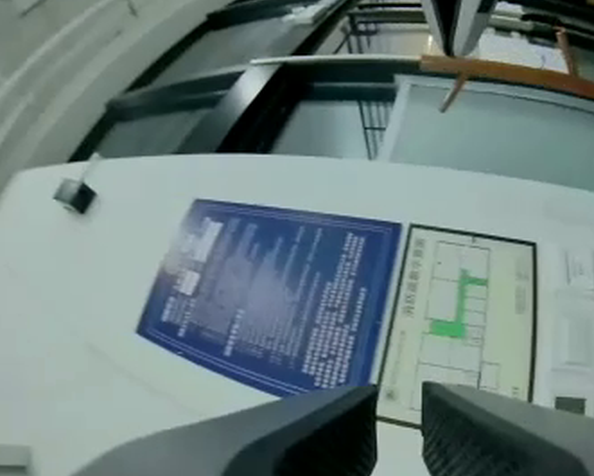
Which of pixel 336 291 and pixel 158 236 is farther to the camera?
pixel 158 236

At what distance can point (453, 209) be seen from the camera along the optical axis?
396 mm

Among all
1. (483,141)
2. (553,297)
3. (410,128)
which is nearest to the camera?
(553,297)

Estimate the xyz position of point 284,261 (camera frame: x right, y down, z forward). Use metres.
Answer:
(-0.021, 0.038, 0.465)

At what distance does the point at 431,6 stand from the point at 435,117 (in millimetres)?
977

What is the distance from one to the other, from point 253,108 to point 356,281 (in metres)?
1.183

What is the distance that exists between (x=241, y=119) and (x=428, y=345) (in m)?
1.249

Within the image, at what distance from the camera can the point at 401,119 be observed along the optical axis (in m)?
1.085

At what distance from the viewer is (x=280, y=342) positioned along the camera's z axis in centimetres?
40.3

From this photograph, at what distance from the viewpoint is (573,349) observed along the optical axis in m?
0.219

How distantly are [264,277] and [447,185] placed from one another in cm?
35.4

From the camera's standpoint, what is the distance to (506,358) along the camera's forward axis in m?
0.263

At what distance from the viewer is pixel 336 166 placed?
1.749 ft

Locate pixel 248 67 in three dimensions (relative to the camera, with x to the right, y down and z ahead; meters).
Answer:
(-0.332, -0.980, 1.529)

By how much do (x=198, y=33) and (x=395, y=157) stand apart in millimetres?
3261

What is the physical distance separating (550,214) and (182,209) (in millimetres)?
741

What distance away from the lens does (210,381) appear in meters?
0.423

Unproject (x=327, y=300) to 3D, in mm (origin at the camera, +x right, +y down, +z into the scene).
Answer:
(43, 94, 404)

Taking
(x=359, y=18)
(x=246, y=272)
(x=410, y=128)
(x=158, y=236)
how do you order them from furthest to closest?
1. (x=359, y=18)
2. (x=410, y=128)
3. (x=158, y=236)
4. (x=246, y=272)

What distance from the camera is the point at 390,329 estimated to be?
34.8cm

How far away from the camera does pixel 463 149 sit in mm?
907

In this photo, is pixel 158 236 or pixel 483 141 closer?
pixel 158 236

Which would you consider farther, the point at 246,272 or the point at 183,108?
the point at 183,108
